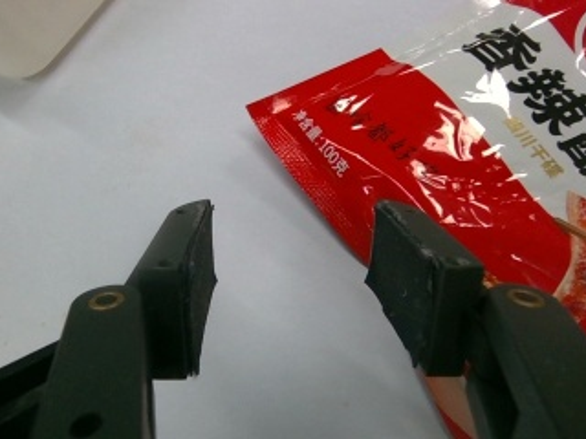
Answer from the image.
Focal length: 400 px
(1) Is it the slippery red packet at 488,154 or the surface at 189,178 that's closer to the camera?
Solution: The slippery red packet at 488,154 is closer to the camera.
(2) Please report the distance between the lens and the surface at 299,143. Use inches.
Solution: It's 6.2 inches away.
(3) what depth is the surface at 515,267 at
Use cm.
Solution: That's 13.1 centimetres.
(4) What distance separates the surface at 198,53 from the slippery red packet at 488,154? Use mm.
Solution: Around 151 millimetres, point to point.
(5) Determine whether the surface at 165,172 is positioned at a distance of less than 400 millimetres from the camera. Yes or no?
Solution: Yes.
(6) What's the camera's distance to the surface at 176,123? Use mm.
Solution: Depth: 192 millimetres.
